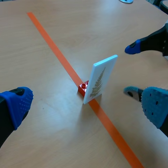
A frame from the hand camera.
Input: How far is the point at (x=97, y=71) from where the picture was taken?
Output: Roughly 0.223 m.
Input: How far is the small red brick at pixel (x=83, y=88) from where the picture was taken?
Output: Roughly 0.296 m.
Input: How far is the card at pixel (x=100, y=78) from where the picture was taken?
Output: Roughly 0.253 m.
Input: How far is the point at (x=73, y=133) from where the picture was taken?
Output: Roughly 0.254 m.
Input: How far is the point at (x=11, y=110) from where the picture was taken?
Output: Roughly 0.086 m.
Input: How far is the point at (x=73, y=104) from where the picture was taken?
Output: Roughly 0.287 m.
